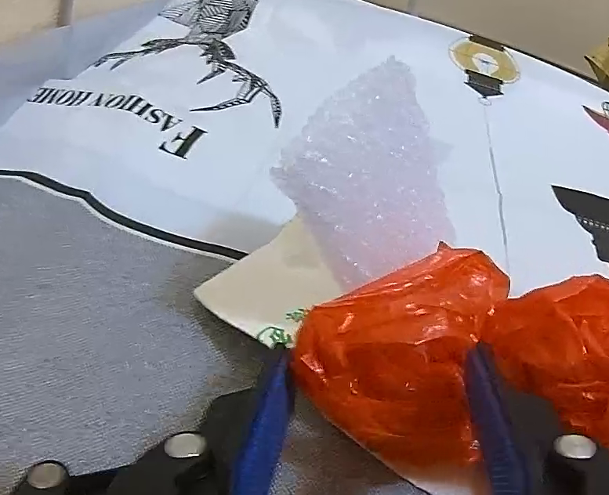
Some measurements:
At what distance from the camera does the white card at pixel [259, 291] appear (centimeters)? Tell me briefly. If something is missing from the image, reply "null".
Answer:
Roughly 17.0 cm from the viewpoint.
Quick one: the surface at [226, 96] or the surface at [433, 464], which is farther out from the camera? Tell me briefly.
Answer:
Looks like the surface at [226, 96].
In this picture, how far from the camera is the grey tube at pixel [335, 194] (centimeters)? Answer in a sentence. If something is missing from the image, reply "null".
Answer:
null
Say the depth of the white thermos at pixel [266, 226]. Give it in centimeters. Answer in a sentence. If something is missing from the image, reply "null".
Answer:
null
